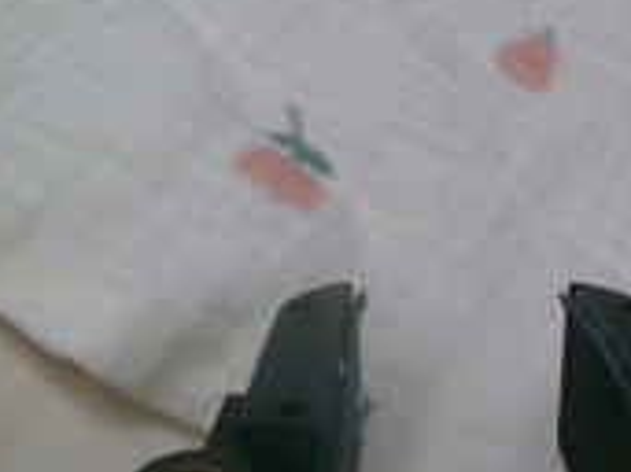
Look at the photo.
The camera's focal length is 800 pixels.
<question>Does the cloth near <429, 97> fall at a range of less than 30 cm from the camera? Yes or no?</question>
<answer>Yes.</answer>
<question>How far into the scene is the surface at <607, 448>, counting from the camera?</question>
<answer>7.9 cm.</answer>
<question>Say whether the surface at <492, 400> is located less than 10 cm from the camera that shot this. Yes or no?</question>
<answer>No.</answer>
<question>Depth to the surface at <79, 182>, please.</question>
<answer>15.1 cm.</answer>
<question>Let me know the depth of the surface at <267, 459>.</question>
<answer>7.4 cm.</answer>
<question>Depth of the surface at <433, 385> from the viewer?</question>
<answer>14.1 cm.</answer>
<question>Please report the distance between the lens and the surface at <518, 5>.</question>
<answer>20.5 cm.</answer>
